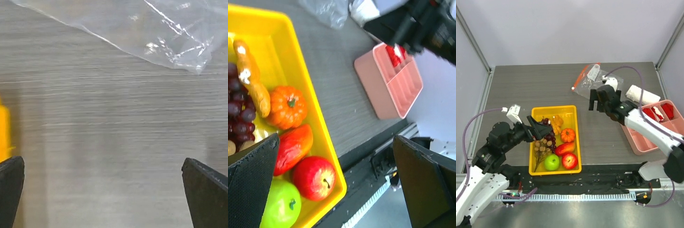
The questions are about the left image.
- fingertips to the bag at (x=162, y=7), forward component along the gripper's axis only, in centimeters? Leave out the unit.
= 23
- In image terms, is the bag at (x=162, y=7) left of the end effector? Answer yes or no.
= no
